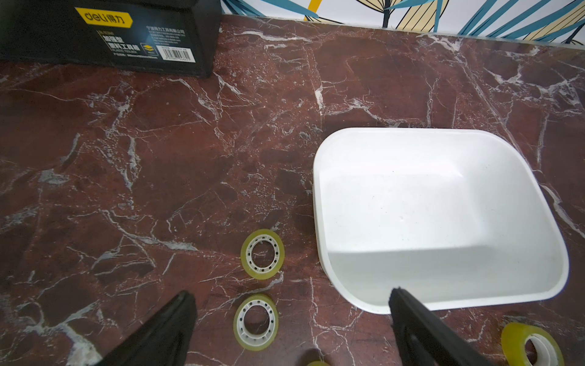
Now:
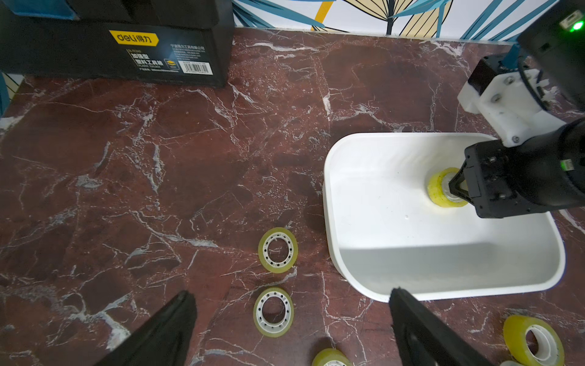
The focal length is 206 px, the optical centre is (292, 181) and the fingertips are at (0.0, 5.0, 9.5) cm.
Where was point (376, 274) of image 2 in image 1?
[369, 281]
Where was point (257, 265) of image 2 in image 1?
[240, 270]
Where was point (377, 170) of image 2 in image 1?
[370, 168]
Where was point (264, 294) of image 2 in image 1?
[246, 303]
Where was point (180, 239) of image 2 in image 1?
[155, 241]
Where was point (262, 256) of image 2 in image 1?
[245, 261]
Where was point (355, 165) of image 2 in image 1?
[347, 162]
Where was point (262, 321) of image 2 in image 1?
[243, 332]
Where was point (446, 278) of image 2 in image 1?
[442, 284]
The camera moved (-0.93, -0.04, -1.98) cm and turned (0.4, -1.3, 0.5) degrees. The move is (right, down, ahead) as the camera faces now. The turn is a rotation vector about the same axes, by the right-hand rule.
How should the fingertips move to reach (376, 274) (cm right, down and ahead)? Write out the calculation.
In image 1: (369, 281)
Lens distortion: small
With the camera's turn undone = (369, 281) rotated by (-0.4, 1.3, -0.5) degrees = (376, 283)
Disparity in y = 283 - 274 = 9 px, too small to triangulate
Estimated depth: about 24.2 cm
Right of the camera: about 9.9 cm
Down from the camera: about 10.3 cm
From the fingertips = (right, down, depth) - fingertips = (9.9, 10.3, 24.2) - (0.0, 5.0, 9.5) = (9.9, 5.3, 14.7) cm
Between the fingers? no
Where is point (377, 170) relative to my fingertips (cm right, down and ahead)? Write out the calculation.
In image 1: (370, 168)
Lens distortion: small
With the camera's turn undone = (370, 168) rotated by (-0.4, 1.3, -0.5) degrees = (375, 169)
Disparity in x = 375 - 377 = -2 px, too small to triangulate
Estimated depth: about 29.2 cm
Right of the camera = (x - centre x) * depth / focal length = (377 - 292) * 29.2 / 206 = 12.0 cm
Down from the camera = (y - centre y) * depth / focal length = (170 - 181) * 29.2 / 206 = -1.6 cm
From the fingertips = (right, down, depth) - fingertips = (12.0, -1.6, 29.2) - (0.0, 5.0, 9.5) = (12.0, -6.6, 19.7) cm
Between the fingers? no
